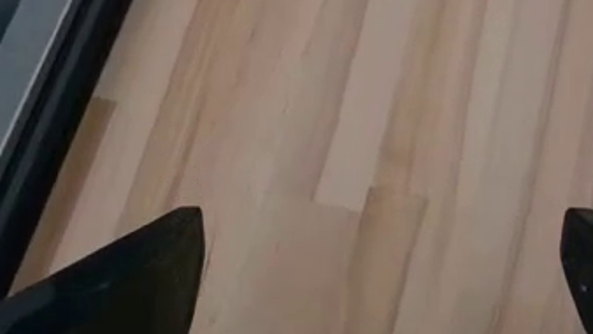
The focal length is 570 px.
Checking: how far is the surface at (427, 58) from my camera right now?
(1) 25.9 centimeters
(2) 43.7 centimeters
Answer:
1
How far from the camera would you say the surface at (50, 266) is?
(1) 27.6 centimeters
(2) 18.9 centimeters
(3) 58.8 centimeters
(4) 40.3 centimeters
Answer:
1
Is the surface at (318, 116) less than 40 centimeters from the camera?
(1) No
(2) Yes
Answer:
2
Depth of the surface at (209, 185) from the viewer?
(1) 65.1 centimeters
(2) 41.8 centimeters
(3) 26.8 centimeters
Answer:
3
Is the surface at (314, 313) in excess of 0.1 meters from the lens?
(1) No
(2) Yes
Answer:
2
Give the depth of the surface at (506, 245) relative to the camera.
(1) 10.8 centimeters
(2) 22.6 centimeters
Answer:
2
